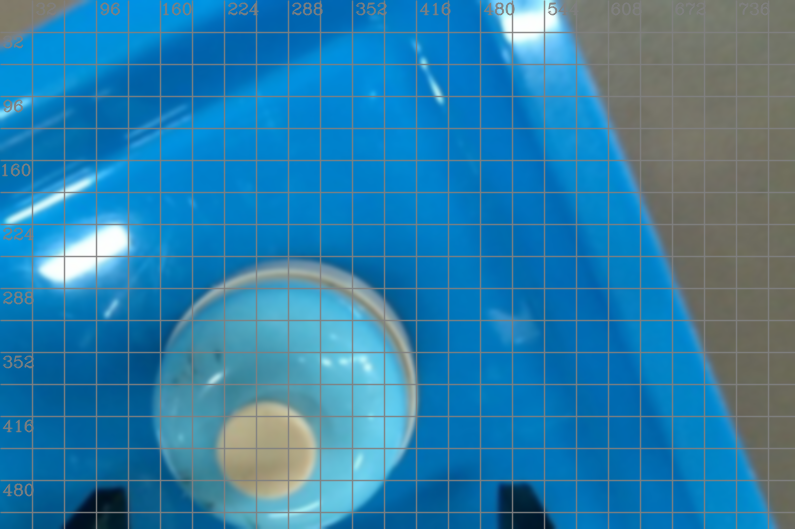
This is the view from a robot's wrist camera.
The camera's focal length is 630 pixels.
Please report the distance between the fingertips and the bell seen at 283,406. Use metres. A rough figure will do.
0.05
